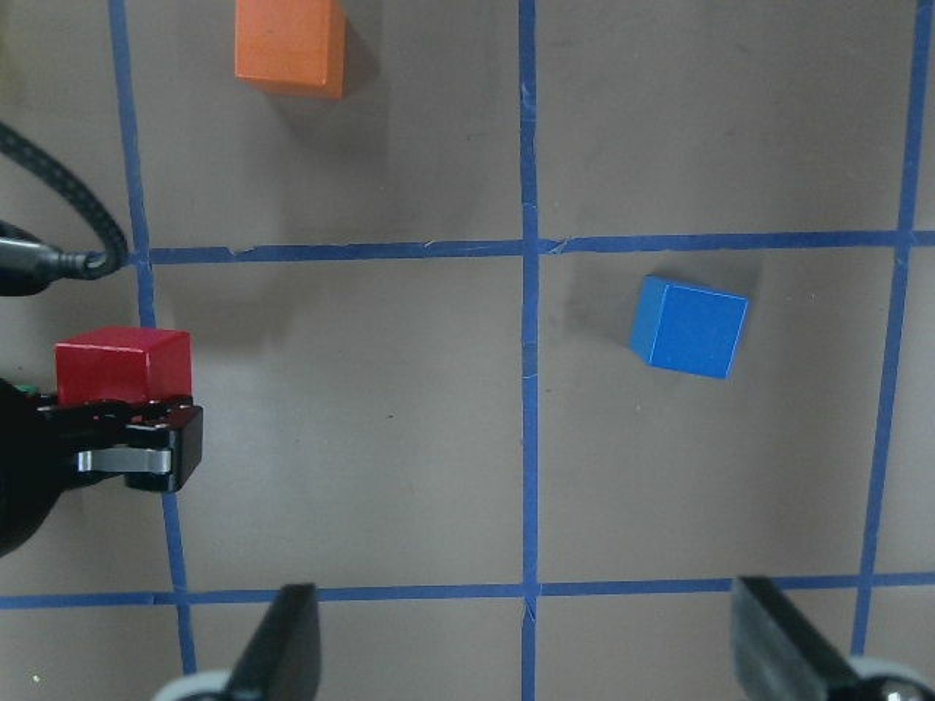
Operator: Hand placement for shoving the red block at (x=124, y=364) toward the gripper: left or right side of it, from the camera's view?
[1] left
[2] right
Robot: [1] left
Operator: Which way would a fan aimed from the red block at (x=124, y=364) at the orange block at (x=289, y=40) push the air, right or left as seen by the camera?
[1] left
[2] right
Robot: [2] right
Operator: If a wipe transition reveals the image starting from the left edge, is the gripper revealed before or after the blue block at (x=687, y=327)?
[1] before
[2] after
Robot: [1] before
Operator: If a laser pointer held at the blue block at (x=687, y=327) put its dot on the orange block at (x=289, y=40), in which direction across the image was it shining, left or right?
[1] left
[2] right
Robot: [1] left
